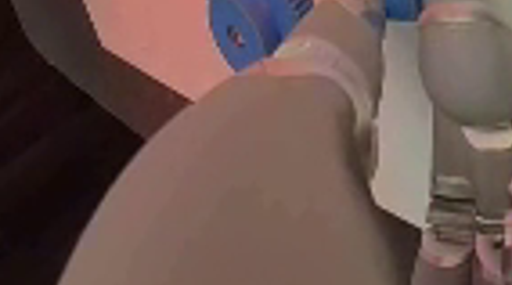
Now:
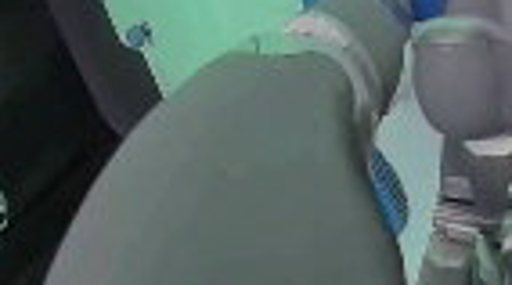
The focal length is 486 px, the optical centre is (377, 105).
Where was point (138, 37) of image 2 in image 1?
out of view
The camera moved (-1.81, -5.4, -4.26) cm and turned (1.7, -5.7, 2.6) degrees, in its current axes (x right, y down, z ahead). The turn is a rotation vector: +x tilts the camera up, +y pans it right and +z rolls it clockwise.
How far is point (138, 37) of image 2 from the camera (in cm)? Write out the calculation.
Match in image 1: out of view, so can't triangulate
Depth ≈ 29.0 cm
